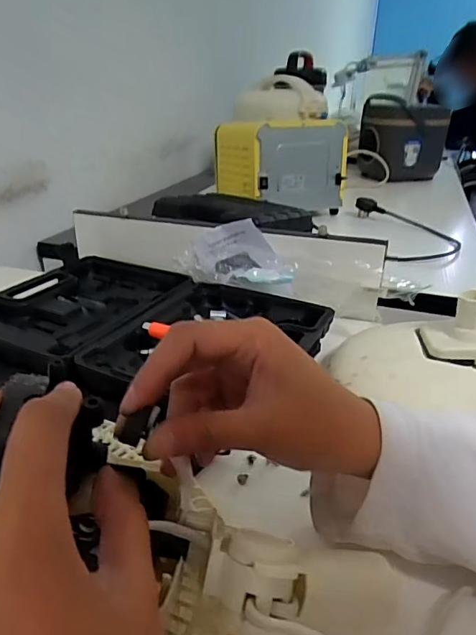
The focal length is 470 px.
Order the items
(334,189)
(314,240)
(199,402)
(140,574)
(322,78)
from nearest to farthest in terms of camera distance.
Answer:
(140,574)
(199,402)
(314,240)
(334,189)
(322,78)

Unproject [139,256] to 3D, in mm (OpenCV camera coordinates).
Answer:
(-123, -77, 590)

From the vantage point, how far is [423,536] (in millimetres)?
239

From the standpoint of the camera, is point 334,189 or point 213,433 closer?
point 213,433

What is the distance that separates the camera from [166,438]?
197mm

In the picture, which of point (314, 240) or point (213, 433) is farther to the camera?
point (314, 240)

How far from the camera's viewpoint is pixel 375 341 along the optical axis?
16.70 inches

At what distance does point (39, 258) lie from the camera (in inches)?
30.31

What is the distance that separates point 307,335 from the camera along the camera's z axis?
440 millimetres

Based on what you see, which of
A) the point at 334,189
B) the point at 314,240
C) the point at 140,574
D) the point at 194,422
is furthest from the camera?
the point at 334,189

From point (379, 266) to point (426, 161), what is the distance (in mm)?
855

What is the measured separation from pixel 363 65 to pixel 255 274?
3.904 feet

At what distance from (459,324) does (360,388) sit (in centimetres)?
10.1

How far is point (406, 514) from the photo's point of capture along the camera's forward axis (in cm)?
23.6

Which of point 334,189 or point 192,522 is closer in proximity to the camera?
point 192,522

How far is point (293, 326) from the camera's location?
0.44 metres

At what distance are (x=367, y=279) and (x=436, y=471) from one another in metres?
0.31

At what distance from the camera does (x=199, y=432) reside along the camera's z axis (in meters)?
0.20

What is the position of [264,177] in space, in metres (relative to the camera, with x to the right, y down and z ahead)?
(0.046, -0.244, 0.820)

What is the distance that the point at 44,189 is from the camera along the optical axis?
0.78 meters

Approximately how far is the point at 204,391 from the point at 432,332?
0.24 meters

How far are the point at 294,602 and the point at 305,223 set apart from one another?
59.3 cm

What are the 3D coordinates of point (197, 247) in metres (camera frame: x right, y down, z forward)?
(-0.048, -0.084, 0.564)
